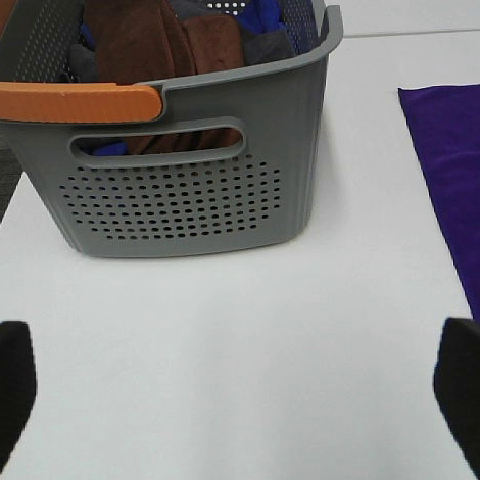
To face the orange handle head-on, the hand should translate 14 cm to the left and 3 cm up.
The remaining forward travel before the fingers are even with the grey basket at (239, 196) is 30 cm.
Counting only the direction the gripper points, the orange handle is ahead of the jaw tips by 24 cm.
